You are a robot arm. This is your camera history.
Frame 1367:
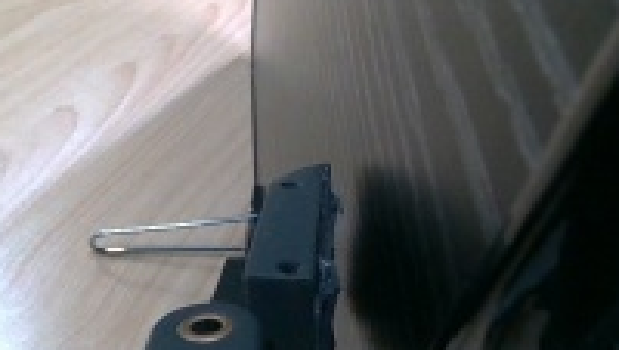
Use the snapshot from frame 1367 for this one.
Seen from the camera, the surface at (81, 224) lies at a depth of 292 mm.
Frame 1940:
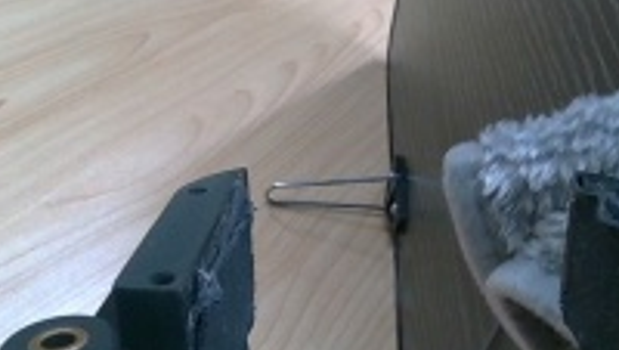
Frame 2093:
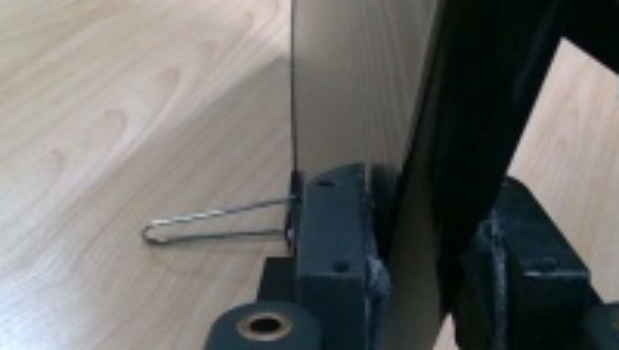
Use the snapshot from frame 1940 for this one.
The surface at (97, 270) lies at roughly 283 mm from the camera.
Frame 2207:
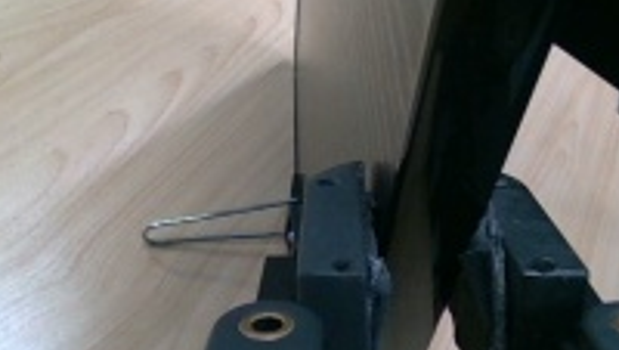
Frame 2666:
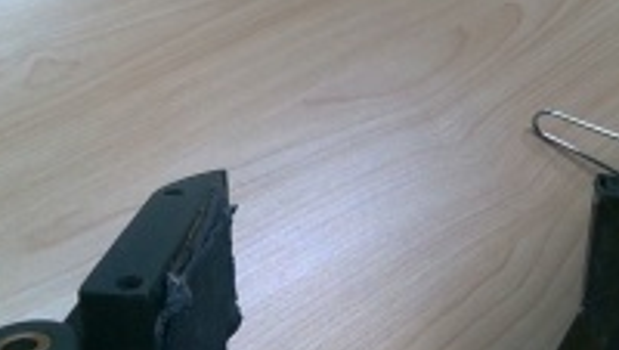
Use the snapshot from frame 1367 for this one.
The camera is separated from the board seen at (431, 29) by 82 mm.
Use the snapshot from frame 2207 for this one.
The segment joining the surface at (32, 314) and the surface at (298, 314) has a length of 218 mm.
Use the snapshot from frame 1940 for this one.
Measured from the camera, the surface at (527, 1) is 203 mm away.
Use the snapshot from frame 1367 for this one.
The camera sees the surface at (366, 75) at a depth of 123 mm.
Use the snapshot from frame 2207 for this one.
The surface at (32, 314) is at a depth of 262 mm.
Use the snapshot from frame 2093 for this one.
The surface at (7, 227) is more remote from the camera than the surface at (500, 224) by 196 mm.
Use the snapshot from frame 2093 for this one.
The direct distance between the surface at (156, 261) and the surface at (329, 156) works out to 125 mm.
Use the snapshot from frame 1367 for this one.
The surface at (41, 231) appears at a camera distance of 282 mm.
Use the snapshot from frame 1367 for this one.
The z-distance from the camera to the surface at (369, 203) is 113 mm.
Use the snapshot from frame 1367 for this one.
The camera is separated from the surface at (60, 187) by 299 mm.
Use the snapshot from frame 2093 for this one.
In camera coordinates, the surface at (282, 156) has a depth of 372 mm.
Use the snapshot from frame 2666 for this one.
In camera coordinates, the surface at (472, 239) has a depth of 258 mm.
